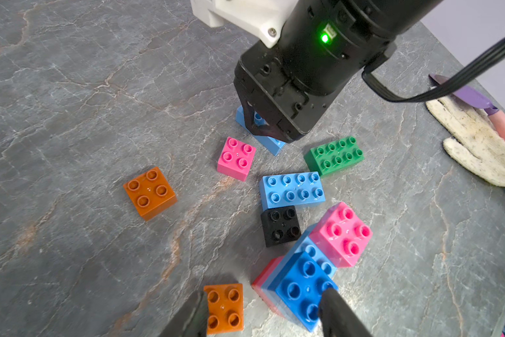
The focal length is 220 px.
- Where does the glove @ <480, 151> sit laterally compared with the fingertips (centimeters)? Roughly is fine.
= 35 to the right
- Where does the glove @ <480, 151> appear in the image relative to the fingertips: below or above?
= above
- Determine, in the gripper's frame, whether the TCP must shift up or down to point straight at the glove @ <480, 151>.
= down
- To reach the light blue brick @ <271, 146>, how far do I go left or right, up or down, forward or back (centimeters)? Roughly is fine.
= 1 to the right / 0 up / 17 forward
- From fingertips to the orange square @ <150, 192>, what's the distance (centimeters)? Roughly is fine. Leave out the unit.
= 14
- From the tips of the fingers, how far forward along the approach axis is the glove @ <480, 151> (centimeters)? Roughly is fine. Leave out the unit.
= 26
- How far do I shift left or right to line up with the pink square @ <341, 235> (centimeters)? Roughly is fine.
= 6 to the right
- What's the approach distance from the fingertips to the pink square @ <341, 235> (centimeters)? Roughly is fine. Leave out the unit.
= 6
